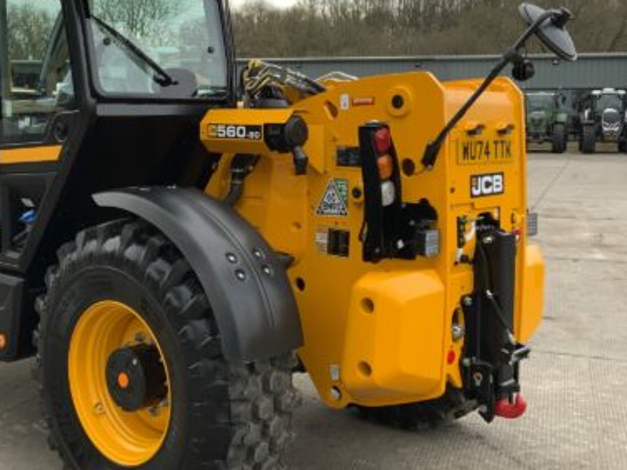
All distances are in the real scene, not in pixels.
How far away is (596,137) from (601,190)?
13.9m

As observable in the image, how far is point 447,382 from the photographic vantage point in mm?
3356

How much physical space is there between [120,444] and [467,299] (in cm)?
141

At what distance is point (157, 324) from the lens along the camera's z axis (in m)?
2.89

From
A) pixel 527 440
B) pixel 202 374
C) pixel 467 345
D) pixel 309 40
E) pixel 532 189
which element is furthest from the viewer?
pixel 309 40

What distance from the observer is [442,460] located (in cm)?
385

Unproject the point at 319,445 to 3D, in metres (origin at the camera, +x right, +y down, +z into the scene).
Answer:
(0.02, 0.97, 3.96)

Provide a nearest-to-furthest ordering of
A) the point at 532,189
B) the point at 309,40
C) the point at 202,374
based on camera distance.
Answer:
1. the point at 202,374
2. the point at 532,189
3. the point at 309,40

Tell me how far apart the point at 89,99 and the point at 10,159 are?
587mm

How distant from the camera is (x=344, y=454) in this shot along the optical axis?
387 cm

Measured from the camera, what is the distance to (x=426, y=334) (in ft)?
9.61

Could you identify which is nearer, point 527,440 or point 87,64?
point 87,64

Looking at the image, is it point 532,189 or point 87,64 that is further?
point 532,189

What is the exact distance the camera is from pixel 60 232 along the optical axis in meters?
3.45

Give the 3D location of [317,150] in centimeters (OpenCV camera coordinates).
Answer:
(1, -32, 318)

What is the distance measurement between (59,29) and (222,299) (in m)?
1.36

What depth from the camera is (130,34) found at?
11.1 ft

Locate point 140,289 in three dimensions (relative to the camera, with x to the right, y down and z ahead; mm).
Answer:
(-594, 187, 2888)

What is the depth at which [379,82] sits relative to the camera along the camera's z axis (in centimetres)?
306

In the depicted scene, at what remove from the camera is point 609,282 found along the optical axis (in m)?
7.88

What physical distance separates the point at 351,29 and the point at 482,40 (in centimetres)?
841

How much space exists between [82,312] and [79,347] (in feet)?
0.55

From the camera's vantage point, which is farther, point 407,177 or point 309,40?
point 309,40
